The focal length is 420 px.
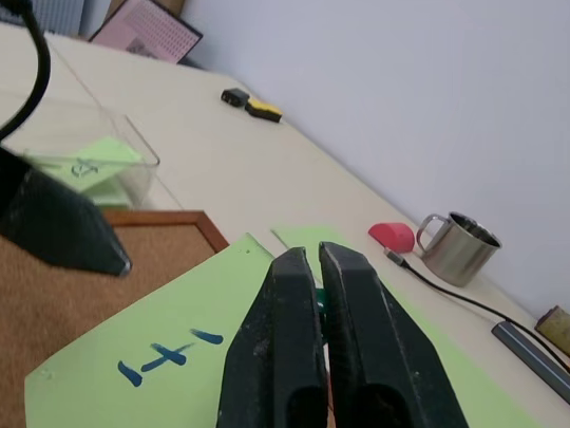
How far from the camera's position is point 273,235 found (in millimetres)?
431

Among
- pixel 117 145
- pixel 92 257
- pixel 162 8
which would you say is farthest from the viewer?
pixel 162 8

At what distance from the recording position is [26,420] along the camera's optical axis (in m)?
0.17

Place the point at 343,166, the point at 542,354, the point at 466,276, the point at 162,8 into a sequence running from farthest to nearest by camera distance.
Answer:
1. the point at 162,8
2. the point at 343,166
3. the point at 466,276
4. the point at 542,354

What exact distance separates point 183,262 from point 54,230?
6.46 inches

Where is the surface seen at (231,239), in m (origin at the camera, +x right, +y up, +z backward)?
(-0.050, -0.024, -0.389)

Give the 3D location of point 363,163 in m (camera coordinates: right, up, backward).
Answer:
(0.138, 0.089, -0.730)

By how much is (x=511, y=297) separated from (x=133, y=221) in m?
0.52

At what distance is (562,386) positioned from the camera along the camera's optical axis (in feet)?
1.42

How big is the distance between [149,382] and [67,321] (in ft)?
0.22

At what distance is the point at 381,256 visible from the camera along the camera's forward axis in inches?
20.42

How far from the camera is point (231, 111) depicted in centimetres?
74.4

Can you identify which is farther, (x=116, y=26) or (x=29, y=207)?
(x=116, y=26)

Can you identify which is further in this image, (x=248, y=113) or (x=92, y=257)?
(x=248, y=113)

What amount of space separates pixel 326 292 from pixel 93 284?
214 mm

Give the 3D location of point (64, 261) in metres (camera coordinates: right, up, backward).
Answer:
(-0.083, -0.018, -0.152)

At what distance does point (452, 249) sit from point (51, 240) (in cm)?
48.4

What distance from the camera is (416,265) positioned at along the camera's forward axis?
541mm

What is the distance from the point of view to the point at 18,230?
6.04 inches

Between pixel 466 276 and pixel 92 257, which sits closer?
pixel 92 257

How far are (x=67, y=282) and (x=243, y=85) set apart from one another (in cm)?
73.6

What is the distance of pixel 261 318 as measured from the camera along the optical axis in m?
0.07

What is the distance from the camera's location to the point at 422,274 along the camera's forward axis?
0.53 m
